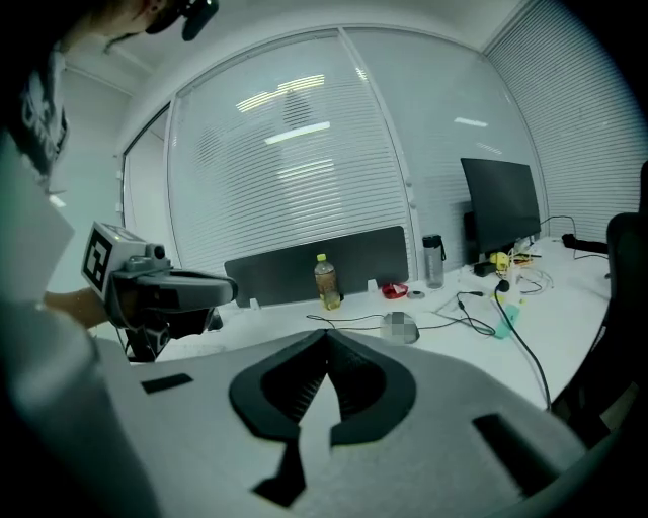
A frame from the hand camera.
[request] Estimate how far from the lens the spot at (x=271, y=250) is.
A: 107.4 centimetres B: 66.6 centimetres C: 279.5 centimetres D: 173.3 centimetres
[reply] B
[request] depth of the spot at (x=301, y=135)
A: 37.3 centimetres B: 58.0 centimetres
[reply] B
[request] 40 centimetres — is the spot at (x=267, y=284) closer than that to the camera?
A: No B: Yes
[reply] A
[request] From this vantage point, how far off is the spot at (x=412, y=210)?
A: 37.6 centimetres B: 57.9 centimetres
[reply] B
[request] Give me the range from the camera to the spot at (x=412, y=229).
A: 84.3 centimetres B: 59.4 centimetres
[reply] B
[request] Is the spot at (x=325, y=177) out past 30 centimetres from the camera?
A: Yes B: No
[reply] A
[request] What is the depth value of the spot at (x=367, y=260)?
A: 28.4 centimetres B: 60.0 centimetres
[reply] B
